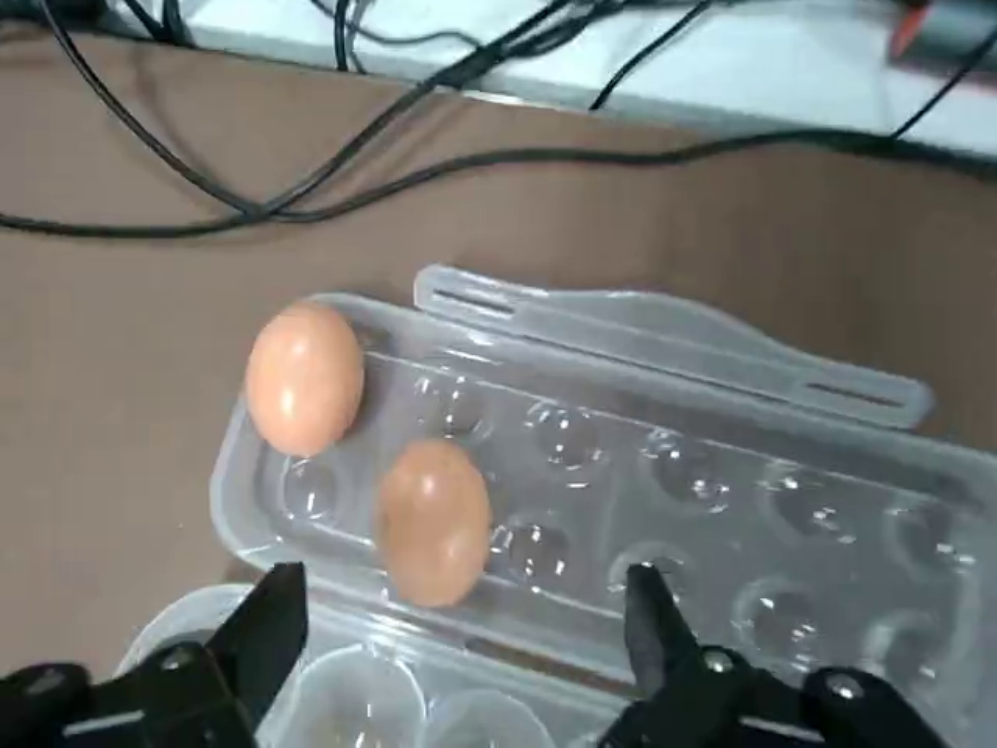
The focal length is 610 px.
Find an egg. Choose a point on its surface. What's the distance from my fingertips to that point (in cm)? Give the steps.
Where the fingertips would meet: pixel (469, 578), depth ~ 15.6 cm
Egg: pixel (306, 359), depth ~ 21.7 cm
Ahead = object depth - fingertip depth = 21.7 - 15.6 = 6.1 cm
Right of the fingertips ~ -6.2 cm
Down from the fingertips ~ -5.9 cm
Straight-line distance = sqrt(ahead**2 + right**2 + down**2) = sqrt(6.1**2 + (-6.2)**2 + (-5.9)**2) = 10.5 cm
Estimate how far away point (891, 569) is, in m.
0.22
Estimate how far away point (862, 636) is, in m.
0.22
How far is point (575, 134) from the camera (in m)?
0.27
